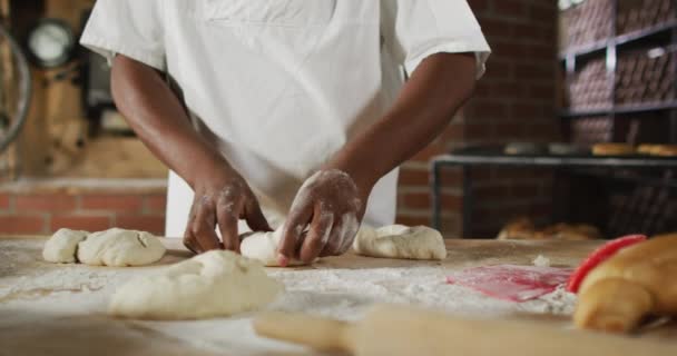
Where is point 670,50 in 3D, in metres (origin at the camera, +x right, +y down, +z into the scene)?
(1.59, -0.61, 3.12)

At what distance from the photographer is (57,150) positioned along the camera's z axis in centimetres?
329

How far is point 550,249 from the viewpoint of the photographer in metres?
1.00

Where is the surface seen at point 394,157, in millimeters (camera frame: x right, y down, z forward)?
(87, -32, 1008)

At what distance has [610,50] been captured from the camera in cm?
375

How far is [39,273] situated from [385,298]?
44 cm

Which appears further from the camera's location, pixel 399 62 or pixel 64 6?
pixel 64 6

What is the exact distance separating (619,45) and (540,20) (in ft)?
3.23

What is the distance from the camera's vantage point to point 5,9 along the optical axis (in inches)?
125

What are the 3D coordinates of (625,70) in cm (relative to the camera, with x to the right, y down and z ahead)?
(160, -60, 365)

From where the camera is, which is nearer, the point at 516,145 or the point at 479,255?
the point at 479,255

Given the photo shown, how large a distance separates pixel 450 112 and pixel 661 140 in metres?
3.00

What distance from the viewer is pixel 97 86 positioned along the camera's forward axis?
316cm

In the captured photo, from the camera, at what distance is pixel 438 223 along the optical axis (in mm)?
2049

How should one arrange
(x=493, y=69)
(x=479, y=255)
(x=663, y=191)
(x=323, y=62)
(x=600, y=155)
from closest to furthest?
(x=479, y=255) → (x=323, y=62) → (x=600, y=155) → (x=493, y=69) → (x=663, y=191)

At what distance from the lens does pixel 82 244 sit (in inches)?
34.5

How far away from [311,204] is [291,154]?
0.34m

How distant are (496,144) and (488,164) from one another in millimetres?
769

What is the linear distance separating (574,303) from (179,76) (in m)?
0.81

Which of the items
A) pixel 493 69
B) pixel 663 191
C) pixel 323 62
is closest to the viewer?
pixel 323 62

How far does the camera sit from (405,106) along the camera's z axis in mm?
1039

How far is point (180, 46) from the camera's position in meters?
1.17

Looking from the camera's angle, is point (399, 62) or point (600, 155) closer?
point (399, 62)
